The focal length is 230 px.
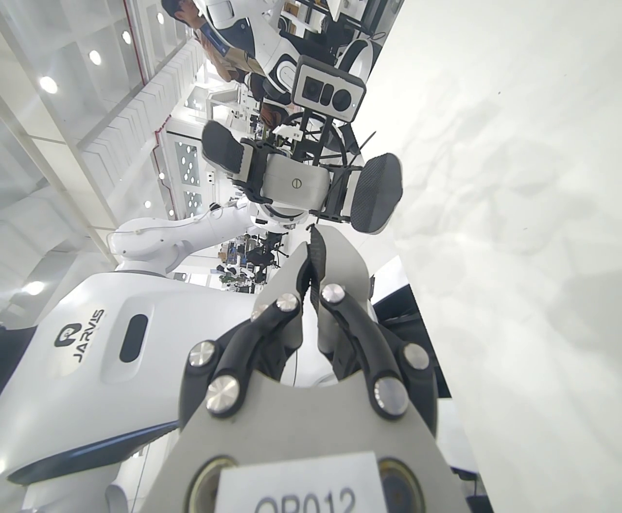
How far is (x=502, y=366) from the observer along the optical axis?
0.19 m

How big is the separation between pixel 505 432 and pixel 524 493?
0.04 m

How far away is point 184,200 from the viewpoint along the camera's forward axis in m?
5.86

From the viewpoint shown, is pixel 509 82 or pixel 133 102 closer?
pixel 509 82

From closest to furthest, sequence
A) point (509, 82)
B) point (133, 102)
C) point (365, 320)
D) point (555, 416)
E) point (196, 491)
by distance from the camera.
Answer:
point (196, 491) → point (365, 320) → point (555, 416) → point (509, 82) → point (133, 102)

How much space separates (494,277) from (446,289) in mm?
50

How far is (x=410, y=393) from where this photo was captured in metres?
0.06

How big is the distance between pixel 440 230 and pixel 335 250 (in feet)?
0.69

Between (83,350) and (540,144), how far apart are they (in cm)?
57.2

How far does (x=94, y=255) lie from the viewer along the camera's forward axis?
4.98 m

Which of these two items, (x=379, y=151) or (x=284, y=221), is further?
(x=379, y=151)

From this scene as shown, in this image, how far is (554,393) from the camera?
0.507 feet

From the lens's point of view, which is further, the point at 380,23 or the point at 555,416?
the point at 380,23

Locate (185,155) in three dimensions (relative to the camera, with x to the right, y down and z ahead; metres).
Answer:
(-3.251, -2.276, 5.437)

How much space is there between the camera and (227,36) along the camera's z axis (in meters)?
1.23

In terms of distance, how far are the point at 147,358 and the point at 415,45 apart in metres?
0.65

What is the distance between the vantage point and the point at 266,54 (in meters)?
1.33

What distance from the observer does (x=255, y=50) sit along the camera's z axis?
51.58 inches

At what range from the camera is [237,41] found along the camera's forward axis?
4.124 ft

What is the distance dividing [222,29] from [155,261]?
1418mm

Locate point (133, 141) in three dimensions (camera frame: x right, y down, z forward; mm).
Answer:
(-3841, -2217, 4564)

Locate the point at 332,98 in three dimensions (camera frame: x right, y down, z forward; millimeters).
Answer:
(17, -139, 206)

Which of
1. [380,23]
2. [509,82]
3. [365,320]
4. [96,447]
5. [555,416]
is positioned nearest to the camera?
[365,320]
